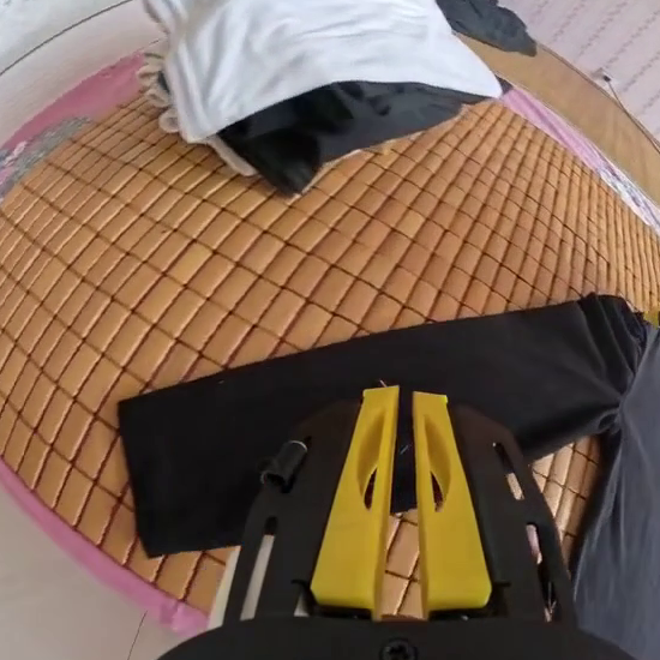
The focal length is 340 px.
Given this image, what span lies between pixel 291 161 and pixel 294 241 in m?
0.079

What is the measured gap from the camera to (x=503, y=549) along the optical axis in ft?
0.183

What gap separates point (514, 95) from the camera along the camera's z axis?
0.637 m

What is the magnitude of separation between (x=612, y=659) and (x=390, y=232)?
37.4cm

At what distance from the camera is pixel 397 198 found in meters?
0.386

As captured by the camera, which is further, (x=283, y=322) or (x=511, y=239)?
(x=511, y=239)

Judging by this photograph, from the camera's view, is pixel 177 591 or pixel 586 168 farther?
pixel 586 168

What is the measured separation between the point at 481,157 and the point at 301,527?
563mm

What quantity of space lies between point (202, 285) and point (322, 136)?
0.162m

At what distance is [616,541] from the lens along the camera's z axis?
23.9 centimetres

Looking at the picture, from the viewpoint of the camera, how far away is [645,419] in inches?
12.52

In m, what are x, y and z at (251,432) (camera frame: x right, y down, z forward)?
(-0.062, 0.076, 0.252)

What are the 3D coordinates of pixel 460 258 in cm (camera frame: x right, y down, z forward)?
(14.4, -8.5, 36.5)

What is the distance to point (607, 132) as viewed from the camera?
30.49 inches

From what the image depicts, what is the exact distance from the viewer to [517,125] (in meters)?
0.561

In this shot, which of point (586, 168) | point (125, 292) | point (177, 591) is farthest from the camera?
point (586, 168)

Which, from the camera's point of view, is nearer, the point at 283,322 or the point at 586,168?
the point at 283,322

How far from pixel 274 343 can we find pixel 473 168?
38.9cm

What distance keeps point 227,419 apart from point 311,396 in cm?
6.8

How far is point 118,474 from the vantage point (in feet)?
0.743

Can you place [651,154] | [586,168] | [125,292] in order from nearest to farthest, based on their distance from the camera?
[125,292], [586,168], [651,154]

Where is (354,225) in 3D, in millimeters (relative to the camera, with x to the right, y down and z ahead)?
(23, -111, 357)

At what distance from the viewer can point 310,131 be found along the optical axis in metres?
0.272
